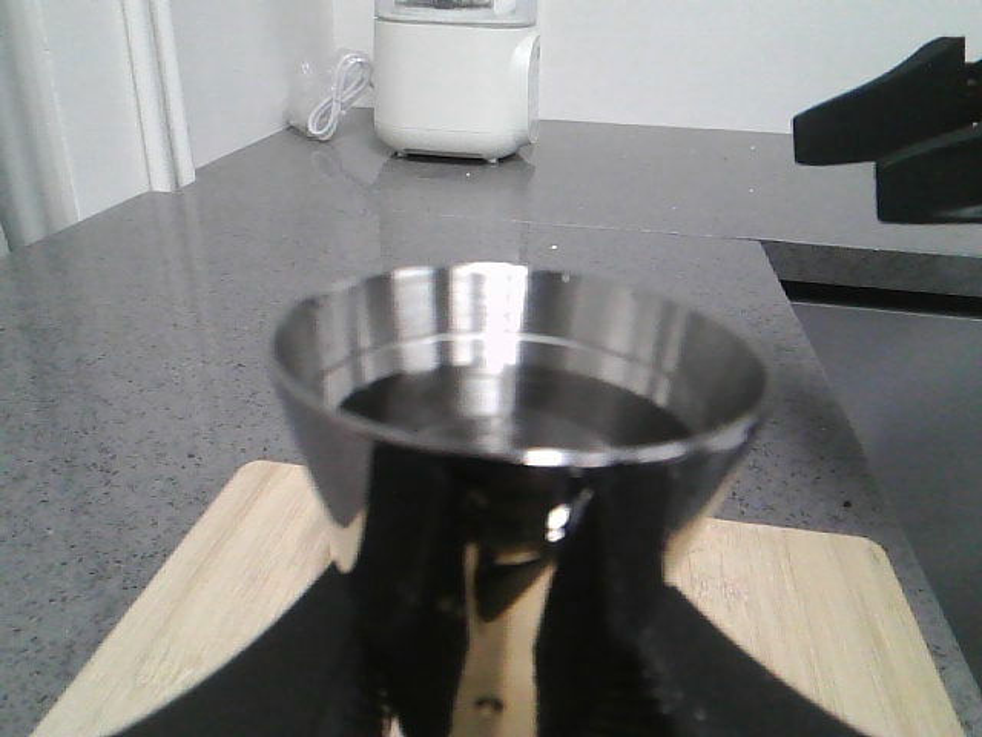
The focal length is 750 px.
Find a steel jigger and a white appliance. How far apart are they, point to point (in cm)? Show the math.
Steel jigger: at (519, 392), depth ≈ 12.8 cm
White appliance: at (456, 77), depth ≈ 89.1 cm
Offset in the image plane ≈ 31.8 cm
Depth offset = 89.1 - 12.8 = 76.3 cm
Straight-line distance = sqrt(offset in the image plane^2 + depth offset^2) = sqrt(31.8^2 + 76.3^2) = 82.7 cm
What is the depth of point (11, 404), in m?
0.408
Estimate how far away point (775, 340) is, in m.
0.525
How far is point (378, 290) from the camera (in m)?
0.115
